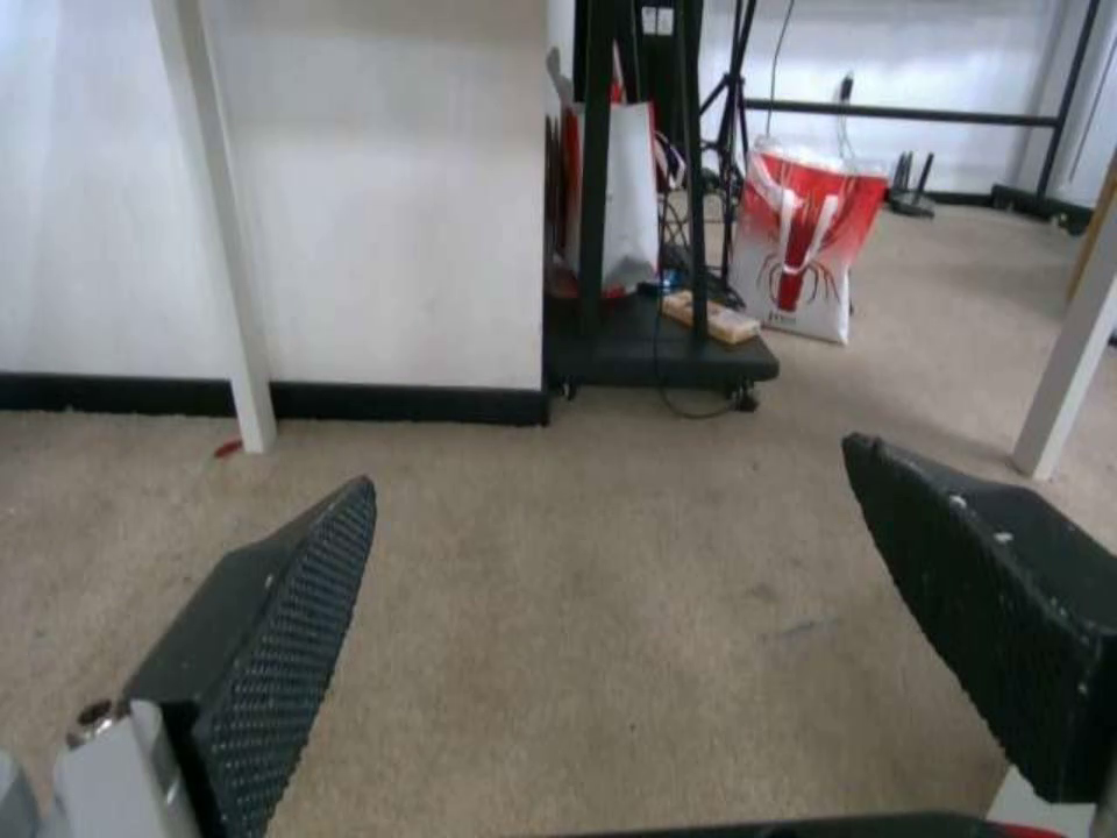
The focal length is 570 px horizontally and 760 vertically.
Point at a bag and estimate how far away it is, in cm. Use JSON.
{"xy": [809, 205], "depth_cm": 119.9}
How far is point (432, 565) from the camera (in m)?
0.664
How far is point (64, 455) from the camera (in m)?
0.793
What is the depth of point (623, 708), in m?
0.528
